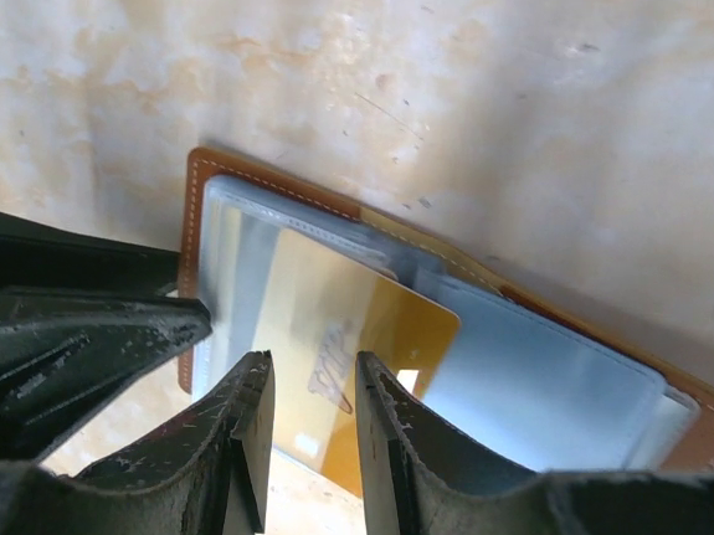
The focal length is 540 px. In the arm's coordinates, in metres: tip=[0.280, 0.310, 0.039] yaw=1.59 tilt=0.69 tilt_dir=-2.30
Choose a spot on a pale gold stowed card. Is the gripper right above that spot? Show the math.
Pale gold stowed card: pixel (338, 312)
Spot straight below the gripper: (331, 344)
Offset right in the image ≈ 0.002 m
Offset up in the image ≈ 0.011 m
Image right, in the arm's axes = (cos(yaw), sin(yaw)) = (cos(1.59), sin(1.59)) = (-0.019, 1.000)
Image up, in the arm's axes = (-sin(yaw), cos(yaw)) = (-1.000, -0.019)
Move = offset right × image right + offset up × image up = 0.002 × (-0.019, 1.000) + 0.011 × (-1.000, -0.019) = (-0.011, 0.002) m
Target = tip + move = (0.280, 0.310) + (-0.011, 0.002) = (0.269, 0.312) m
Length of the move = √((-0.011)² + 0.002²) = 0.011 m
Lined up (within 0.02 m)? 0.011 < 0.02, so yes
